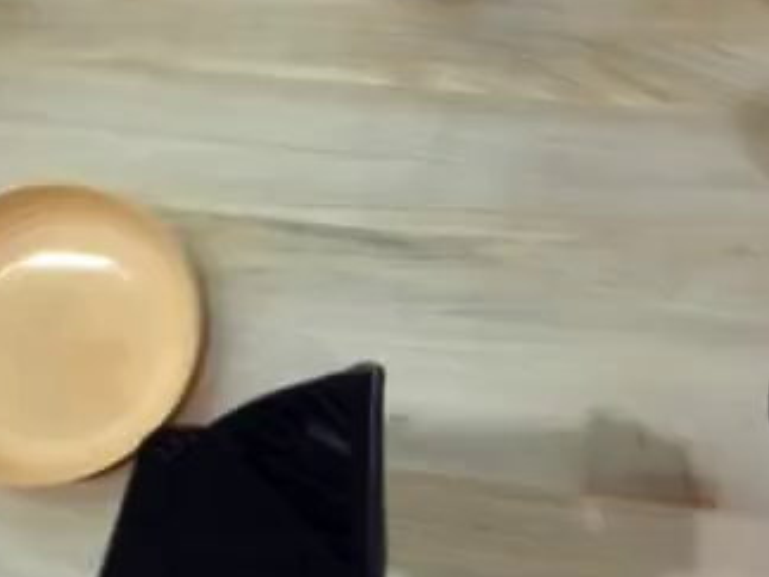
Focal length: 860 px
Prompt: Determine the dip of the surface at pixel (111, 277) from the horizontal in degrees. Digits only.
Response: 2

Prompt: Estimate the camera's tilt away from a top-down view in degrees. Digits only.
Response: 17

